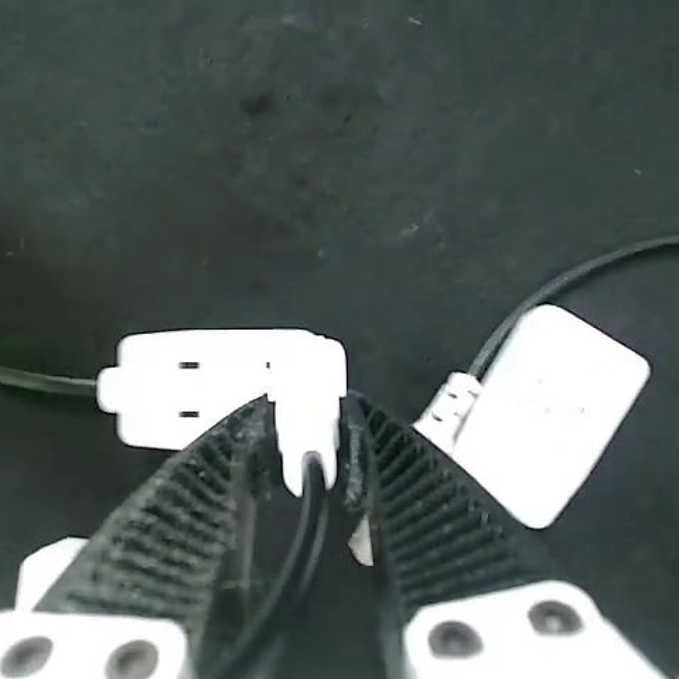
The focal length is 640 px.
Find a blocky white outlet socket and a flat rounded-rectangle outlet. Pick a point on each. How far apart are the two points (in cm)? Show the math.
Blocky white outlet socket: pixel (200, 386), depth ~ 15.2 cm
Flat rounded-rectangle outlet: pixel (556, 413), depth ~ 15.5 cm
Gap across the image ~ 8.5 cm
Depth gap = 15.5 - 15.2 = 0.3 cm
Total distance = sqrt(gap across the image**2 + depth gap**2) = sqrt(8.5**2 + 0.3**2) = 8.5 cm
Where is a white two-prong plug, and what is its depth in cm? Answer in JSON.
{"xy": [306, 443], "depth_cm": 12.9}
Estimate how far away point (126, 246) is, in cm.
18.2
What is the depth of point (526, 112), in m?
0.183
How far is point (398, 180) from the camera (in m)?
0.182
